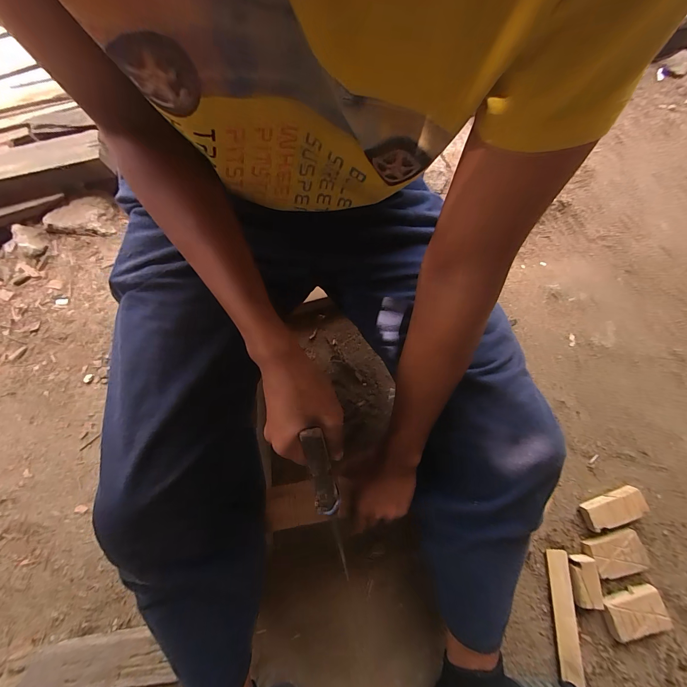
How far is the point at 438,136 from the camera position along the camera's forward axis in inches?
7.72

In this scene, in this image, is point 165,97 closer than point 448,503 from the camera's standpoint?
Yes

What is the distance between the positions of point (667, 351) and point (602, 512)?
0.35m

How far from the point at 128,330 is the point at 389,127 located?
309 millimetres

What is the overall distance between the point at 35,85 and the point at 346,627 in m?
1.32

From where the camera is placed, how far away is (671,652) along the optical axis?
1.632 feet

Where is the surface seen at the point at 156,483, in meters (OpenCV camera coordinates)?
(-0.175, 0.131, 0.290)

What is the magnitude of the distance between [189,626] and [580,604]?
58.8 centimetres

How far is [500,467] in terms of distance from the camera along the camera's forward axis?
0.32 m

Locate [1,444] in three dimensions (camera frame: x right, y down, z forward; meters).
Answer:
(-0.641, 0.190, 0.580)

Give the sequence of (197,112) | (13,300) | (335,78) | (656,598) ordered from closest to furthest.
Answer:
(335,78), (197,112), (656,598), (13,300)

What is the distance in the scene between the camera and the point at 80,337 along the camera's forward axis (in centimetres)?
62.3

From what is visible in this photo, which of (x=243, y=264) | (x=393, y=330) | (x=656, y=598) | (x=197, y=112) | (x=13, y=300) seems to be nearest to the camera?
(x=197, y=112)

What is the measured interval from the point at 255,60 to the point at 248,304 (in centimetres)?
16.0

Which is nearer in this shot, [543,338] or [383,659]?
[383,659]

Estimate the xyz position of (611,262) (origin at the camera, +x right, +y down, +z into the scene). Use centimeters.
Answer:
(59.0, -17.9, 68.1)

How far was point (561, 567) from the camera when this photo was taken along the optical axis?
522 mm

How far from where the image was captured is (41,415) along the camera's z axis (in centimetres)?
59.2

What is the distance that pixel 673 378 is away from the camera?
617mm

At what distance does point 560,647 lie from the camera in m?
0.49

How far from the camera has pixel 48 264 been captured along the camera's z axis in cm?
66.3

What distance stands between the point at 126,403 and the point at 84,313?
469 mm

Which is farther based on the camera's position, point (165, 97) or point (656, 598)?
point (656, 598)
